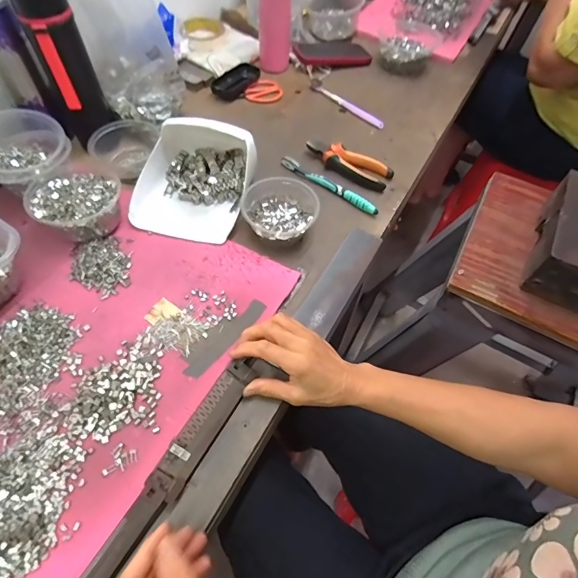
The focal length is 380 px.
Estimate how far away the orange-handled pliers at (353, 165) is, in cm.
63.7
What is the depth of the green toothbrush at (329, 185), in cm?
61.4
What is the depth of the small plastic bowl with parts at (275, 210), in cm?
54.3
